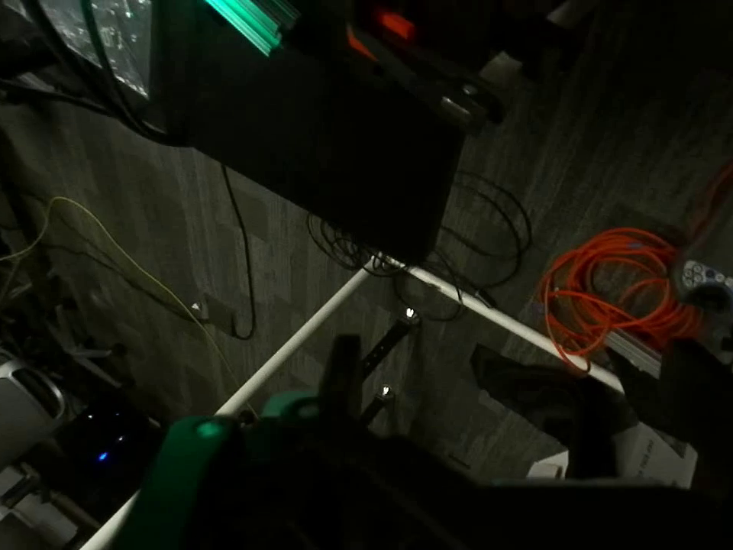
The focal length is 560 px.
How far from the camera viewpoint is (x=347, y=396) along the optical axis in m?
0.127

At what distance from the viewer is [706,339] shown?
45.28 inches

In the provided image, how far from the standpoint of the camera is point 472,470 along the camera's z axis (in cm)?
201.3

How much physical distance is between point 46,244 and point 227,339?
1384 millimetres

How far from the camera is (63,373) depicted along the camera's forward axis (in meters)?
4.002

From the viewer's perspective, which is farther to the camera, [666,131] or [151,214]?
[151,214]

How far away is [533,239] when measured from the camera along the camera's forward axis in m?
1.296

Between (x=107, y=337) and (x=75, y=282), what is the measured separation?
45.9cm

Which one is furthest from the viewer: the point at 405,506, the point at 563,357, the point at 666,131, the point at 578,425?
the point at 563,357

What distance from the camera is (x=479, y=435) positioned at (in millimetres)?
1858

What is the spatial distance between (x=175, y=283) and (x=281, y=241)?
913 mm

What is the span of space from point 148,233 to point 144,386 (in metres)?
1.696

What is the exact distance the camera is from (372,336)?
6.181ft

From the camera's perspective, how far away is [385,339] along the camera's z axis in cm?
163.3

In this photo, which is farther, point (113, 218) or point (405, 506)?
point (113, 218)

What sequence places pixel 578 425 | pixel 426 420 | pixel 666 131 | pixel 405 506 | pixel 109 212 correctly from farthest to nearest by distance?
pixel 109 212, pixel 426 420, pixel 578 425, pixel 666 131, pixel 405 506

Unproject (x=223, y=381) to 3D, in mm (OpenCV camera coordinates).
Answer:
(-752, 565, 3025)

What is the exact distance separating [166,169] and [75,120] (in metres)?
0.501

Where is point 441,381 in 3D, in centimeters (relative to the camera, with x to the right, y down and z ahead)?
(24.6, 34.7, 180.5)

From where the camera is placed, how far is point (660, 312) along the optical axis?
116.3cm

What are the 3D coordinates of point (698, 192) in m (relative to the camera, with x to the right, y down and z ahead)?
(0.627, -0.157, 1.018)

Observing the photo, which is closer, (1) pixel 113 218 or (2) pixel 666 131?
(2) pixel 666 131

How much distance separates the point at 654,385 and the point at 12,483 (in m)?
3.493
